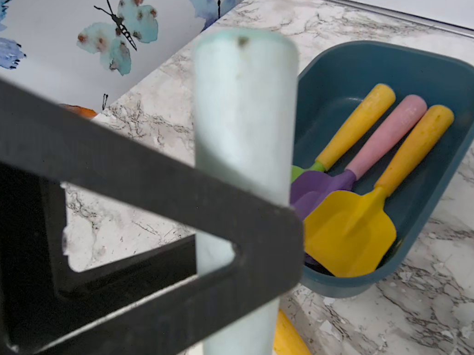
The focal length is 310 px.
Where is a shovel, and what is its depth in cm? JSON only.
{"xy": [348, 227], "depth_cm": 27.7}
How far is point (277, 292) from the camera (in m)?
0.068
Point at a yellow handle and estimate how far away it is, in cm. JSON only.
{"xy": [379, 99], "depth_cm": 31.8}
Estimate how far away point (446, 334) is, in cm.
23.8
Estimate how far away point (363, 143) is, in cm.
33.4
